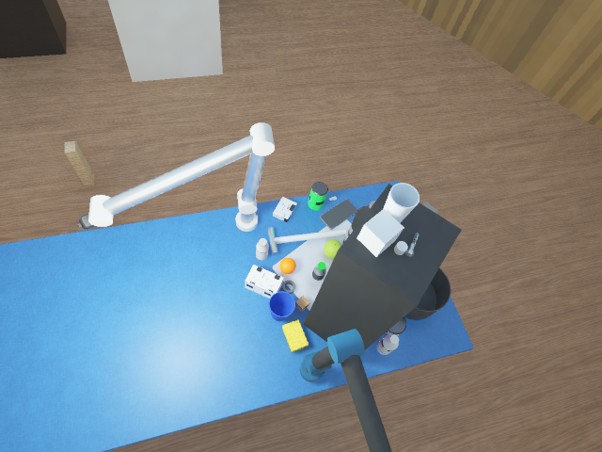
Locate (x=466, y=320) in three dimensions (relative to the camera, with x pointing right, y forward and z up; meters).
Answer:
(0.938, 2.313, -0.537)

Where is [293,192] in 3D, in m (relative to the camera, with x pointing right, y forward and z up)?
(-0.051, 2.592, 0.213)

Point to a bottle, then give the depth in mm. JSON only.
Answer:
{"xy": [388, 344], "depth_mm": 1370}

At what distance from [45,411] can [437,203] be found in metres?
2.332

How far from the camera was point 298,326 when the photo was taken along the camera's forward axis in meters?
1.425

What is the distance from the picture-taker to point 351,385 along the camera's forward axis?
930 millimetres

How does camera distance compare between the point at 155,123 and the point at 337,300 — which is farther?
the point at 155,123

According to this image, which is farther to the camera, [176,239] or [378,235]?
[176,239]

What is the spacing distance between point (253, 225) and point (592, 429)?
2057 millimetres

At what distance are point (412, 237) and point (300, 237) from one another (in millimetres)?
691

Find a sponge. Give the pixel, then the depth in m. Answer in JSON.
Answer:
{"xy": [294, 336], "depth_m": 1.406}

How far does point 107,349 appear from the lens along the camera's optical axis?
1345 mm

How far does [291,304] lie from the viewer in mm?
1433

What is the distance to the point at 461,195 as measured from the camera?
9.017 ft

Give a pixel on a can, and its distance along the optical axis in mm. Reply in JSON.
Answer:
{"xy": [318, 196], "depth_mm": 1610}

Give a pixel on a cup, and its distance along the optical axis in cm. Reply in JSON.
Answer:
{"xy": [281, 305], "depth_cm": 148.7}

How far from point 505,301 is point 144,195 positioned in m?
2.123

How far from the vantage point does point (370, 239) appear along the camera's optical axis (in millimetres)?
911

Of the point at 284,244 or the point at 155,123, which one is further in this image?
the point at 155,123

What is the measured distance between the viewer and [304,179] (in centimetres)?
265.3

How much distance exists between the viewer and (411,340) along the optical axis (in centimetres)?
148.7
